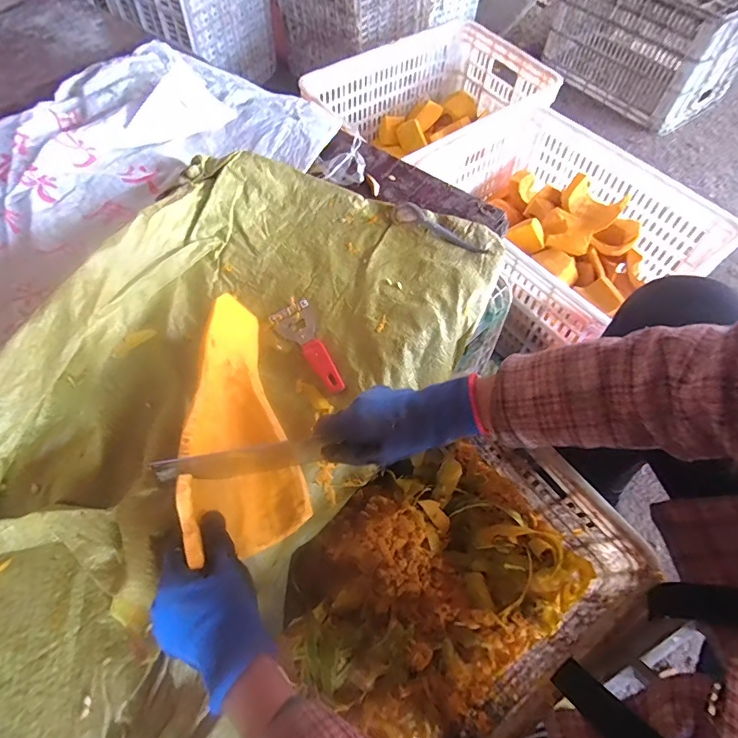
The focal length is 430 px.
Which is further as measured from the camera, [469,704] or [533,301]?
[533,301]

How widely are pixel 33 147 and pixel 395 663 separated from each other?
1.01 m

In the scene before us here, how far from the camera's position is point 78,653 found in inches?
17.47

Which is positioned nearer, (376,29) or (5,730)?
(5,730)

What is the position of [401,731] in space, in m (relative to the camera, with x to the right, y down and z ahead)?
(0.044, 0.497, 0.594)

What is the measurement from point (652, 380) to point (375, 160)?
620 mm

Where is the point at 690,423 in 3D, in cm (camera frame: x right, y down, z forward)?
(23.5, 4.0, 31.6)

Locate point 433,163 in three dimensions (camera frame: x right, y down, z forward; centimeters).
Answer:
(15.3, -48.6, 102.4)

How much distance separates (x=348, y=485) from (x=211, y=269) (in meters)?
0.37

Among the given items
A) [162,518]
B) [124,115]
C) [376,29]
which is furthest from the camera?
[376,29]

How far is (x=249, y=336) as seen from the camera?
0.57 meters

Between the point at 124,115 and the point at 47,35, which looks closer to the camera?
the point at 124,115

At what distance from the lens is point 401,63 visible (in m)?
1.18

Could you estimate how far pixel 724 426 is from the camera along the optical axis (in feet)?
0.98

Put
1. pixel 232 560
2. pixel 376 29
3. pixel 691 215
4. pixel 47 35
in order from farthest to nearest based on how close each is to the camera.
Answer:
pixel 376 29
pixel 47 35
pixel 691 215
pixel 232 560

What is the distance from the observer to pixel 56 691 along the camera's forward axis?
0.43 metres

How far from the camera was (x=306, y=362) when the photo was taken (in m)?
0.58

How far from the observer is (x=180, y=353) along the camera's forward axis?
592 mm

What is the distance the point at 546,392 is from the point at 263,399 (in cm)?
32.7

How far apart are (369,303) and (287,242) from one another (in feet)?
0.58

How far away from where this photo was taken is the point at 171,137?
784mm

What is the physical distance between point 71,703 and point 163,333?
1.351 feet

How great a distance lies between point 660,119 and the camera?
4.497 ft
